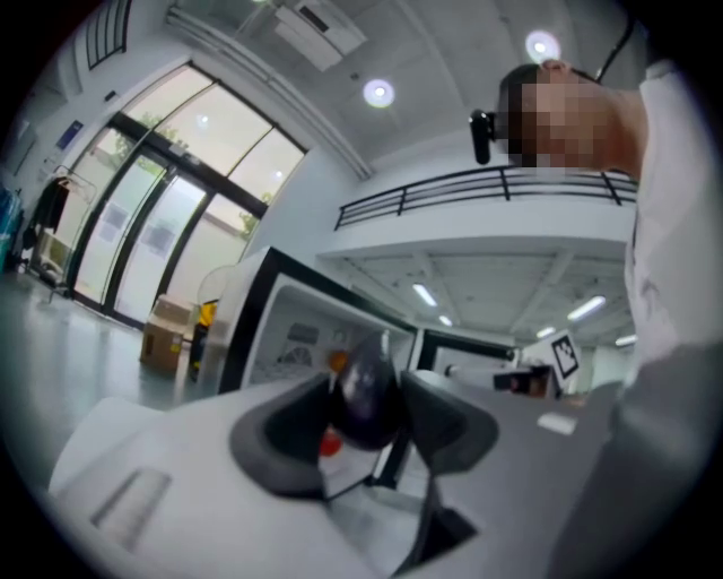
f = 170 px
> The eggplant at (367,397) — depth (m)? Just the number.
0.08
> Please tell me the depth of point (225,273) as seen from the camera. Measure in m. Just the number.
2.13
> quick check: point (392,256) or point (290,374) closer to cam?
point (290,374)
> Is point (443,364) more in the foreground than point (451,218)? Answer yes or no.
yes
